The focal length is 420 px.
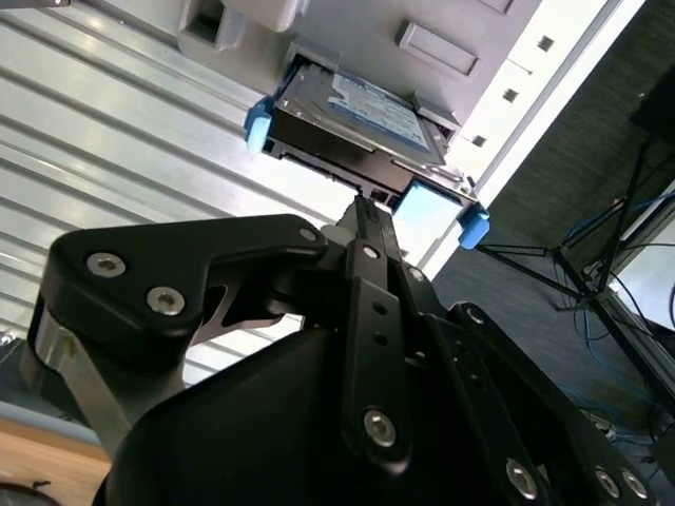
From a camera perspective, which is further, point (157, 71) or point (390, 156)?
point (157, 71)

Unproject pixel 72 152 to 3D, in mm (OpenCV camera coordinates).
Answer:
(-219, -81, 343)

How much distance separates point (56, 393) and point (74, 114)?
1.045 feet

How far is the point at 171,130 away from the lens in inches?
13.02

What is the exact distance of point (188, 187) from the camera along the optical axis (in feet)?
1.167

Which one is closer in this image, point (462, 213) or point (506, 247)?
point (462, 213)

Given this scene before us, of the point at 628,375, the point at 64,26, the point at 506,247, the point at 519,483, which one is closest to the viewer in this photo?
the point at 519,483

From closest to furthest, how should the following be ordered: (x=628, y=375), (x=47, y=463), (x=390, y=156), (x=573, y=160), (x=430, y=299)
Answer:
1. (x=430, y=299)
2. (x=390, y=156)
3. (x=47, y=463)
4. (x=573, y=160)
5. (x=628, y=375)

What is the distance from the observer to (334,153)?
0.590 feet

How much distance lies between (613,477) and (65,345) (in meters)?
0.104

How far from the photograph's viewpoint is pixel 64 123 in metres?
0.331

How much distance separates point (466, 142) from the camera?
1.070 ft

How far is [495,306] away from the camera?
1.393 meters

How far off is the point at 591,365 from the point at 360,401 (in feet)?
5.822

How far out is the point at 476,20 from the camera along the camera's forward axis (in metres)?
0.277

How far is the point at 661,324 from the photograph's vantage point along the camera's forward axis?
1278 mm

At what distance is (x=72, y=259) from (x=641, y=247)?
54.38 inches

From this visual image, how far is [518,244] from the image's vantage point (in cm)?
124.2

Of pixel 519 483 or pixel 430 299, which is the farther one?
pixel 430 299

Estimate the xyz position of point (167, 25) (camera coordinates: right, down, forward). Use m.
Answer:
(-0.119, -0.159, 0.292)

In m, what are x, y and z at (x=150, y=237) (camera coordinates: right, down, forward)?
(-0.038, -0.003, 0.085)

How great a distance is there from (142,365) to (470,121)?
30.6cm
